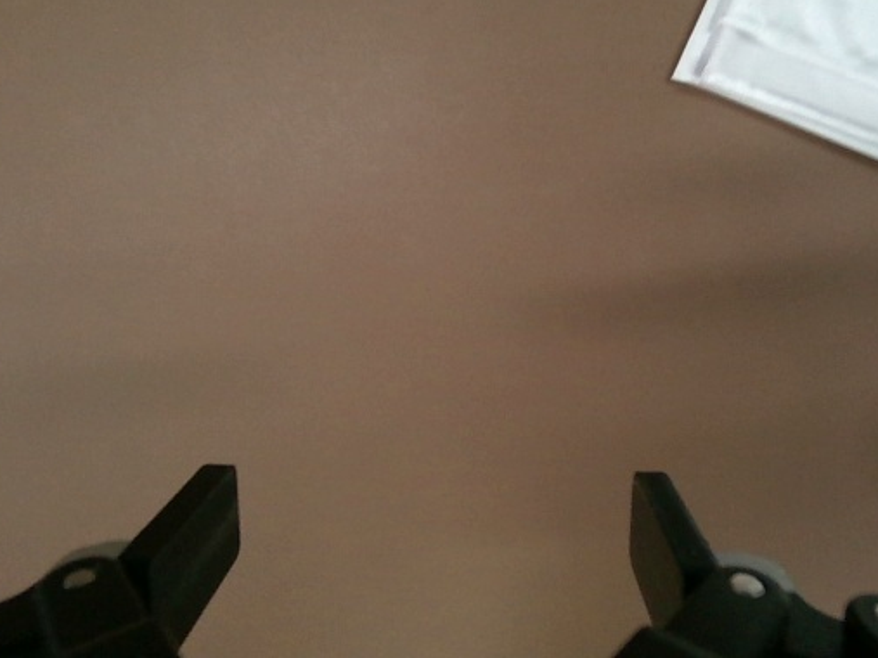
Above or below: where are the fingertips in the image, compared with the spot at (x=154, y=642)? above
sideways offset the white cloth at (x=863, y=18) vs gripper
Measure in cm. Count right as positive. 26.1
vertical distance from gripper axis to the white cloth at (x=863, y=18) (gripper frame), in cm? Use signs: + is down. -18.9
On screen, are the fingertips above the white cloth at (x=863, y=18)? no
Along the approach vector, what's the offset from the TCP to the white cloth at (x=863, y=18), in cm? 28.8
